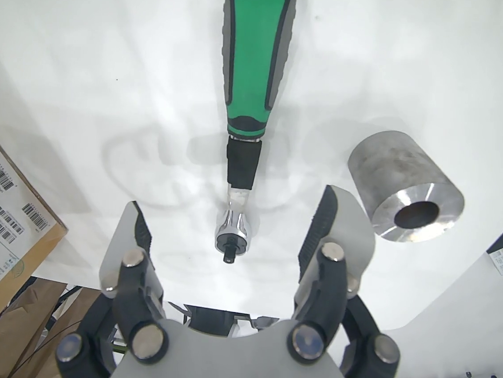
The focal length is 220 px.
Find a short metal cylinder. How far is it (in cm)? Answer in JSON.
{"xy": [403, 186], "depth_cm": 9.0}
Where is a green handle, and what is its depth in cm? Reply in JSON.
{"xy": [258, 40], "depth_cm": 8.6}
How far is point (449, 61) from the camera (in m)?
0.094
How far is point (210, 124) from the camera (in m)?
0.139
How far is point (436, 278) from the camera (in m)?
0.197
